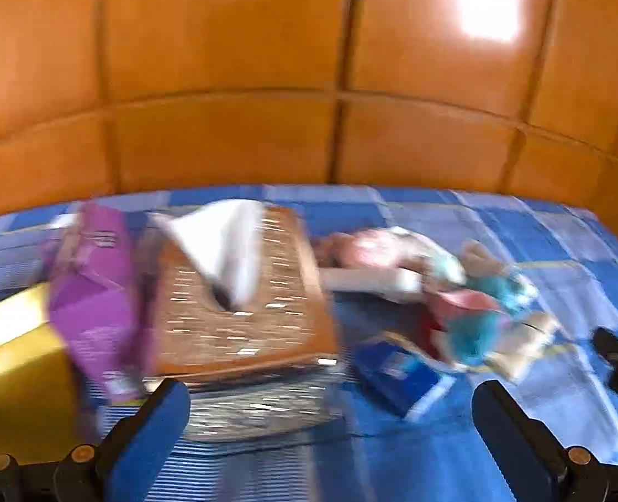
Q1. Along the viewing direction, how far away is the blue tissue pack at (x=402, y=382)?
A1. Its depth is about 252 mm.

Q2. What depth does the camera see the ornate gold tissue box at (x=239, y=310) at?
A2. About 202 mm from the camera.

Q3. Would you say the purple carton at (x=99, y=294) is behind the surface at (x=222, y=444), depth-wise, from the camera's view?
A3. No

Q4. i need the depth for the surface at (x=185, y=268)
A4. About 234 mm.

